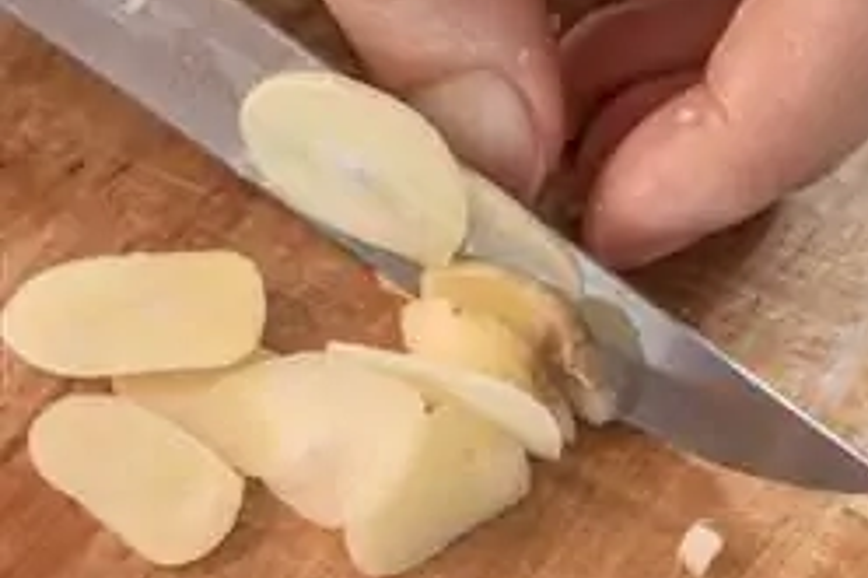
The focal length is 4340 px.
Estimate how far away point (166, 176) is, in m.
0.484
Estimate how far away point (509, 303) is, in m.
0.462
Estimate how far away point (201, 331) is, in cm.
46.3
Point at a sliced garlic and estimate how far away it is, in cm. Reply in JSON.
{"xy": [470, 394], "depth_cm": 45.5}
